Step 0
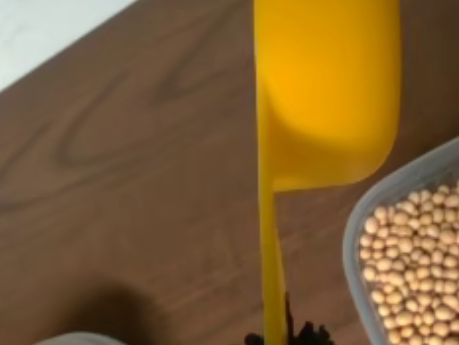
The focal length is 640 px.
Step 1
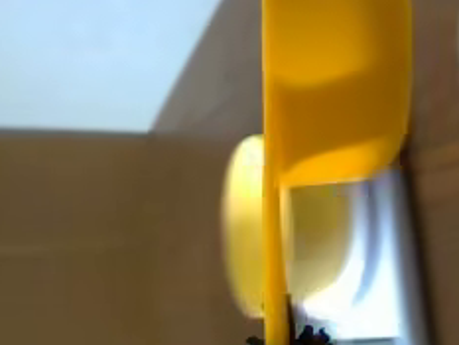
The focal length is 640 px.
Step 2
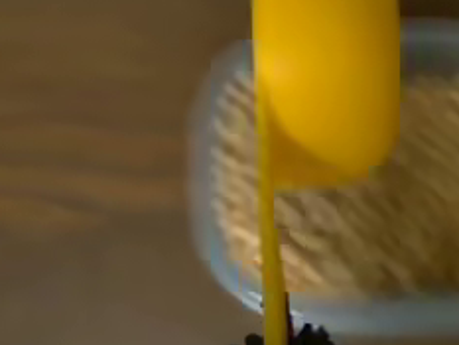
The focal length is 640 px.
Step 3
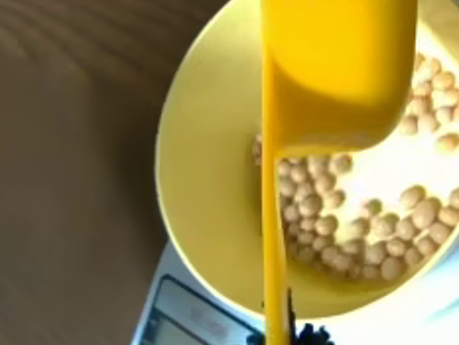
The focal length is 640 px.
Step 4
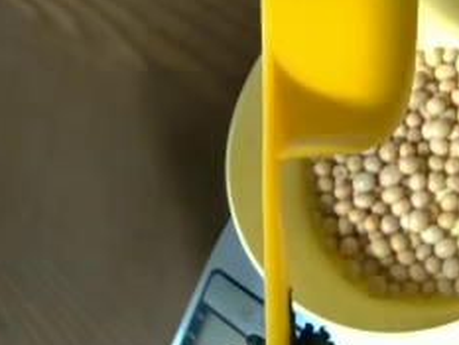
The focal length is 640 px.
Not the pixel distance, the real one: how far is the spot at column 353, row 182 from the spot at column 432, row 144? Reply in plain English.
The straight-line distance between the spot at column 353, row 182 and the spot at column 432, row 144 is 0.031m.

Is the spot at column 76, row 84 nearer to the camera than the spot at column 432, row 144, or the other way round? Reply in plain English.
Looking at the spot at column 432, row 144 and the spot at column 76, row 84, what sits nearer the lens is the spot at column 432, row 144.

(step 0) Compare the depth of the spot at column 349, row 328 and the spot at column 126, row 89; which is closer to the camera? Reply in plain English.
From the camera's viewpoint, the closer of the spot at column 349, row 328 and the spot at column 126, row 89 is the spot at column 349, row 328.

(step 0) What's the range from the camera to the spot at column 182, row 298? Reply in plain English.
The distance between the camera and the spot at column 182, row 298 comes out to 0.439m.

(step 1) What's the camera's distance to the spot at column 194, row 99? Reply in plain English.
The distance between the camera and the spot at column 194, row 99 comes out to 0.926m.

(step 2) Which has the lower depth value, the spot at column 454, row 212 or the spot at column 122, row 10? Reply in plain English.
Weighing the spot at column 454, row 212 against the spot at column 122, row 10 for camera distance, the nearer is the spot at column 454, row 212.

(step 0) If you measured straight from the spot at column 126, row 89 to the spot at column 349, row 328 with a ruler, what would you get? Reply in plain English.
In the real scene, the spot at column 126, row 89 and the spot at column 349, row 328 are separated by 0.274m, point to point.

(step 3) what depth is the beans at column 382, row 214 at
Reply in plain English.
The beans at column 382, row 214 appear at a camera distance of 0.218m.

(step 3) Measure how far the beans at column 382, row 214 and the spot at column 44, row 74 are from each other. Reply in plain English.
Taking depth into account, the beans at column 382, row 214 and the spot at column 44, row 74 are 0.279m apart.

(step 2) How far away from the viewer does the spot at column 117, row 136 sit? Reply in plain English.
The spot at column 117, row 136 appears at a camera distance of 0.334m.

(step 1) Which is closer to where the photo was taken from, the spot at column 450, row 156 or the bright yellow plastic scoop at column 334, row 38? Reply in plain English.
Between the spot at column 450, row 156 and the bright yellow plastic scoop at column 334, row 38, the one that comes first in depth is the bright yellow plastic scoop at column 334, row 38.

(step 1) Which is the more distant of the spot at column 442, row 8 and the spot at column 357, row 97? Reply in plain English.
Ranking the spot at column 442, row 8 and the spot at column 357, row 97 by depth, the farther comes out as the spot at column 442, row 8.

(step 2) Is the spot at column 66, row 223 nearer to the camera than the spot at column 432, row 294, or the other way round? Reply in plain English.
Of the spot at column 432, row 294 and the spot at column 66, row 223, nearest the camera position is the spot at column 432, row 294.

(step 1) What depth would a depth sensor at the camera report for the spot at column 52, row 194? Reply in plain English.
The spot at column 52, row 194 lies at roughly 1.204m from the camera.

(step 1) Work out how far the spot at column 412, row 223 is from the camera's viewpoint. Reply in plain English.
In camera coordinates, the spot at column 412, row 223 has a depth of 0.395m.

